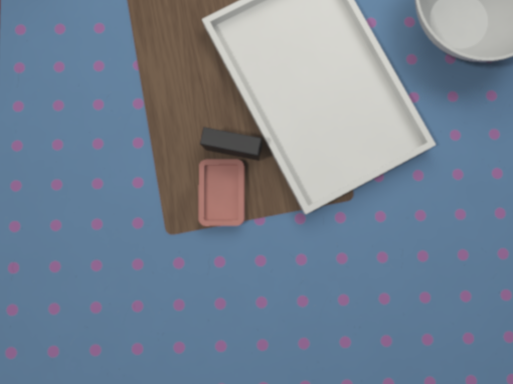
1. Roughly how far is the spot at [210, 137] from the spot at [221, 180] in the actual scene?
6 cm
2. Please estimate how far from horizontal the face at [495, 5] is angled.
56°
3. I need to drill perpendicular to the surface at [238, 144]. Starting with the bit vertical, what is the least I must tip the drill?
0°
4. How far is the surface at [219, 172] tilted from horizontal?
0°
